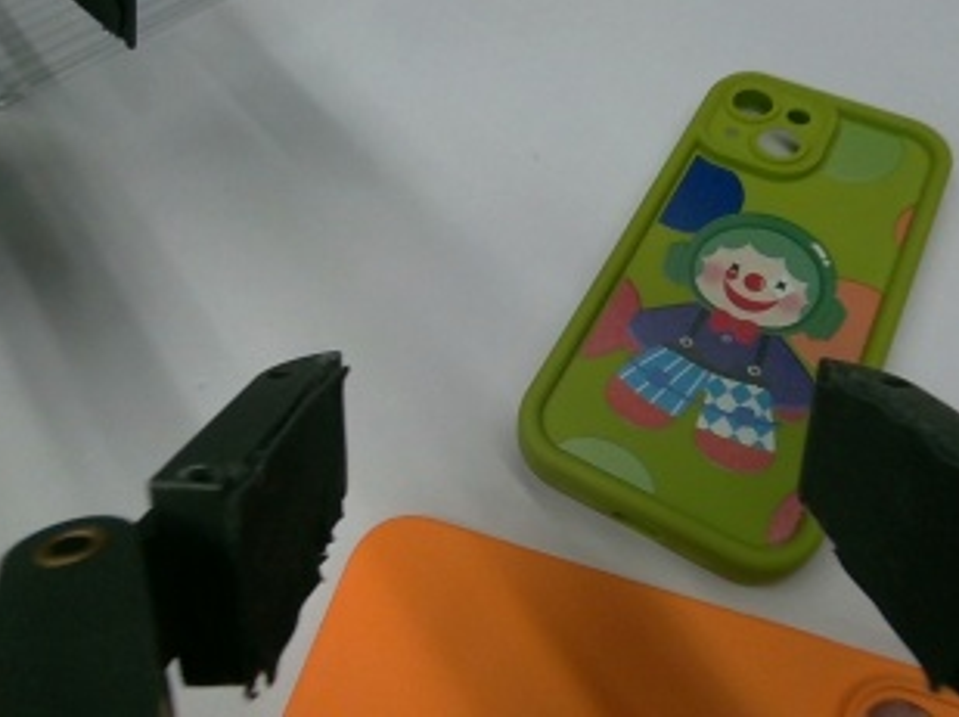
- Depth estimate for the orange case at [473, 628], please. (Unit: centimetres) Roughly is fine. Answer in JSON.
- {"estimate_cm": 15}
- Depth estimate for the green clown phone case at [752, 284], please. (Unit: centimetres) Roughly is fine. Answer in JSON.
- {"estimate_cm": 18}
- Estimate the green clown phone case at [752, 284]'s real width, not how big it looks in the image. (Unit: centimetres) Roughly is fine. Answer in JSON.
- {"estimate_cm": 7}
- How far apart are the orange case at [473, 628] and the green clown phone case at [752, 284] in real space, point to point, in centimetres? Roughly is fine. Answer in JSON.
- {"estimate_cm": 11}
